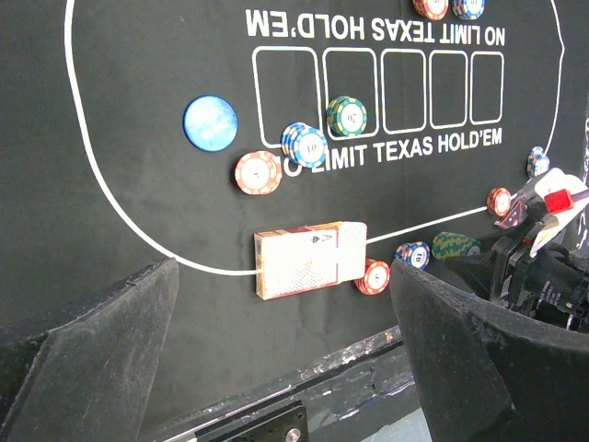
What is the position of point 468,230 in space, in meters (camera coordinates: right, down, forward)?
(0.269, 0.010, 0.532)

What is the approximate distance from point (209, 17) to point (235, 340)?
30.9 cm

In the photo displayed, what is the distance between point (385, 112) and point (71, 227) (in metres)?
0.34

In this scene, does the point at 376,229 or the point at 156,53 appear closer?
the point at 156,53

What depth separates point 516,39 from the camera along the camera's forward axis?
511mm

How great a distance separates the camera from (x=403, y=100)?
1.410 ft

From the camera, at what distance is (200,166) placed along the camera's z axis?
0.33m

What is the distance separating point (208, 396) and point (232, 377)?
3.0 centimetres

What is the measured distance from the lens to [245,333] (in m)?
0.38

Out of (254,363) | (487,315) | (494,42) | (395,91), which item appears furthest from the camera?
(494,42)

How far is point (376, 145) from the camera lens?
16.62 inches

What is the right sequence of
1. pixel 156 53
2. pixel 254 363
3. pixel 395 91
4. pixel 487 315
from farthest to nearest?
pixel 395 91, pixel 254 363, pixel 156 53, pixel 487 315

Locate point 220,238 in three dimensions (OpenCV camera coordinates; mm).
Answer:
(-65, 15, 351)

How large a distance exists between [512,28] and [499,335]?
0.59 metres

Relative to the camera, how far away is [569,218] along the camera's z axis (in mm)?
332

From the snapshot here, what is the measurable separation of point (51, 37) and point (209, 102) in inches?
4.83

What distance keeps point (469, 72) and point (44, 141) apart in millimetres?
495

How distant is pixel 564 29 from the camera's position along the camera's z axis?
22.06 inches

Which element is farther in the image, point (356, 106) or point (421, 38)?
point (421, 38)

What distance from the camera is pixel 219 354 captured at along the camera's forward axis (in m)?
0.37

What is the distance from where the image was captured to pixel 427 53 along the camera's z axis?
0.43 meters

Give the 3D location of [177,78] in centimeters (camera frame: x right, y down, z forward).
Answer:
(-9.5, -12.4, 30.7)
